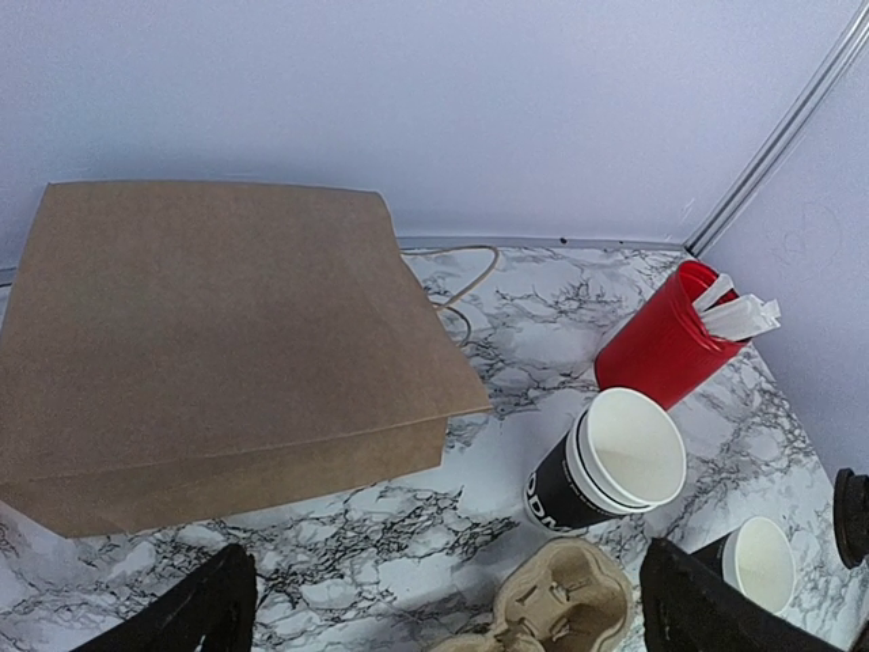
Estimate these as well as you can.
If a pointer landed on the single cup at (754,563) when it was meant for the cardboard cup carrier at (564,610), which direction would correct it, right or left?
left
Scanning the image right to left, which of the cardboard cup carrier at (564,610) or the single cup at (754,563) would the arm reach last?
the cardboard cup carrier
